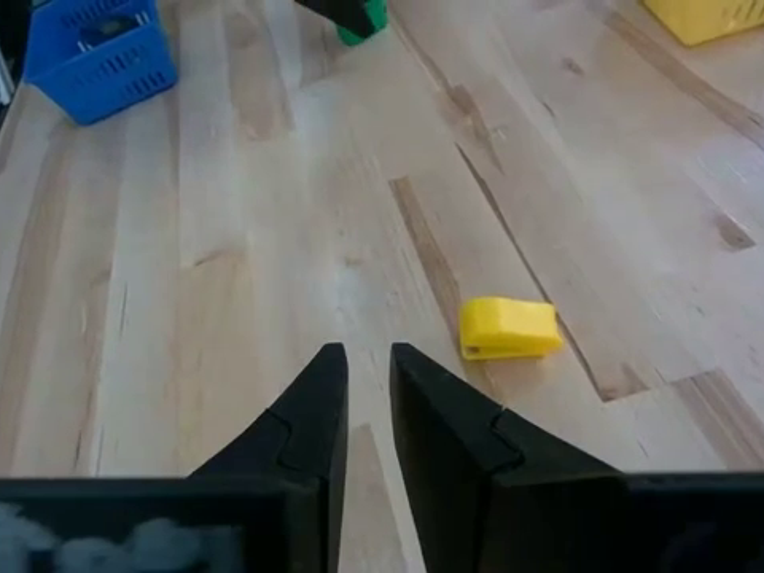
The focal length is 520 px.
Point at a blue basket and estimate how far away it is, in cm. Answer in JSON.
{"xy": [97, 80], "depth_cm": 40.7}
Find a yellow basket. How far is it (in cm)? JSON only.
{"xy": [709, 24], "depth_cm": 28.0}
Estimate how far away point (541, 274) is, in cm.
23.3
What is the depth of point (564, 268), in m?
0.231
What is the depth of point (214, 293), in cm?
28.2
